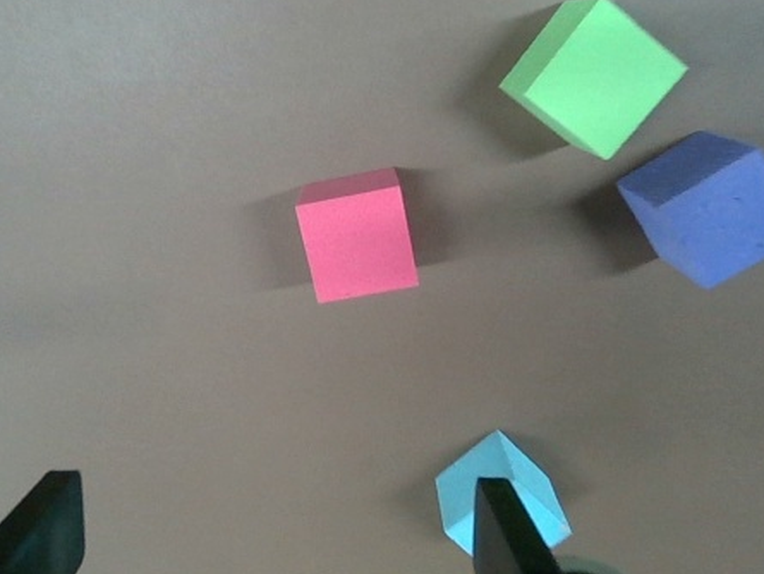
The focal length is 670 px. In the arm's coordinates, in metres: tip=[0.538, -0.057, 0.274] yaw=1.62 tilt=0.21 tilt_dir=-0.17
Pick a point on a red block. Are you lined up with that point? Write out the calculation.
Red block: at (356, 236)
Spot straight below the gripper: (320, 254)
Offset right in the picture ~ 0.021 m
Offset up in the picture ~ 0.011 m
Picture right, in the arm's axes = (cos(yaw), sin(yaw)) = (cos(1.62), sin(1.62)) = (-0.049, 0.999)
Picture up, in the arm's axes = (-sin(yaw), cos(yaw)) = (-0.999, -0.049)
Move = offset right * picture right + offset up * picture up = 0.021 * (-0.049, 0.999) + 0.011 * (-0.999, -0.049) = (-0.012, 0.020) m
Goal = tip + move = (0.538, -0.057) + (-0.012, 0.020) = (0.526, -0.037) m
Length of the move = sqrt((-0.012)**2 + 0.020**2) = 0.023 m
Lined up (within 0.02 m)? 0.023 >= 0.02, so no
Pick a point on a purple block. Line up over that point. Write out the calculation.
Purple block: at (713, 208)
Spot straight below the gripper: (320, 254)
Offset right in the picture ~ 0.218 m
Offset up in the picture ~ 0.024 m
Picture right, in the arm's axes = (cos(yaw), sin(yaw)) = (cos(1.62), sin(1.62)) = (-0.049, 0.999)
Picture up, in the arm's axes = (-sin(yaw), cos(yaw)) = (-0.999, -0.049)
Move = offset right * picture right + offset up * picture up = 0.218 * (-0.049, 0.999) + 0.024 * (-0.999, -0.049) = (-0.035, 0.217) m
Goal = tip + move = (0.538, -0.057) + (-0.035, 0.217) = (0.503, 0.160) m
Length of the move = sqrt((-0.035)**2 + 0.217**2) = 0.220 m
Lined up already (within 0.02 m)? 0.220 >= 0.02, so no
